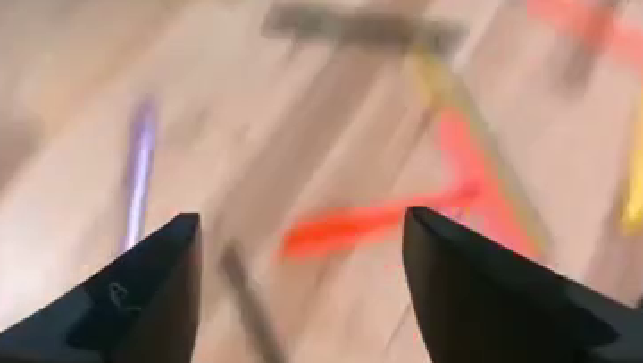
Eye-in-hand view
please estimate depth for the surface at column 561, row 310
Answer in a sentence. The depth is 7.1 cm.
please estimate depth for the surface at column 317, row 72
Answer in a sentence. The depth is 38.1 cm.
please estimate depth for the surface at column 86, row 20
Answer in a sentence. The depth is 33.5 cm.
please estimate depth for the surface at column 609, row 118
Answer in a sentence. The depth is 45.5 cm.
